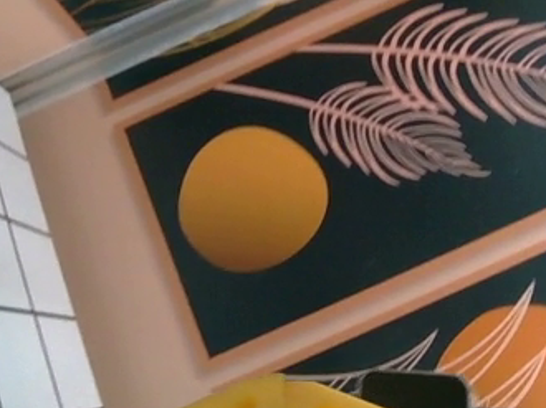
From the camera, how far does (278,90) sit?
2.655 ft

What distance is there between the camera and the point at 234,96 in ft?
2.680

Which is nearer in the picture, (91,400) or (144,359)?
(91,400)

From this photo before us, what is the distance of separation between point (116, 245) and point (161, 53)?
0.256 m

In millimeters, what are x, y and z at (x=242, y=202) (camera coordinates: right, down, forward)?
(-36, -3, 784)

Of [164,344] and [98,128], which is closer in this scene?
[164,344]

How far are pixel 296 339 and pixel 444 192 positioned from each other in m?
0.236

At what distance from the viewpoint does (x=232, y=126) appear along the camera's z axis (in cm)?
80.8

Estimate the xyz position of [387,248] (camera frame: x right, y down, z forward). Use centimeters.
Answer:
(13.0, 5.0, 74.5)

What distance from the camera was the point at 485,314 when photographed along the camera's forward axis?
712mm

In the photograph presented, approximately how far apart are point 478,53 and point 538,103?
0.301ft

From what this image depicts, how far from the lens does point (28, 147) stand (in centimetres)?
79.7

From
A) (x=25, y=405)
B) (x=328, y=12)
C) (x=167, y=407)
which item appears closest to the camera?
(x=25, y=405)

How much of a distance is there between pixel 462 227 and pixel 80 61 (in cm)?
51.6

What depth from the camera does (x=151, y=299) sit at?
766 millimetres

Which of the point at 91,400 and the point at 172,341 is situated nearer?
the point at 91,400

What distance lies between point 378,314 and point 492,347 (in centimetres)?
12.5

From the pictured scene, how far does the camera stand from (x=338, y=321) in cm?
73.6

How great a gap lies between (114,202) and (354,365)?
0.346m

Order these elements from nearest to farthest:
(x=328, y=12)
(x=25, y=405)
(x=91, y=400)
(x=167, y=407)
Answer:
(x=25, y=405)
(x=91, y=400)
(x=167, y=407)
(x=328, y=12)

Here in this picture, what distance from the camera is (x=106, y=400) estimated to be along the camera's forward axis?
2.319 feet

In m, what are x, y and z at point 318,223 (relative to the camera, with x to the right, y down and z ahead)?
(0.053, 0.022, 0.764)

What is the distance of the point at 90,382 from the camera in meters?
0.687
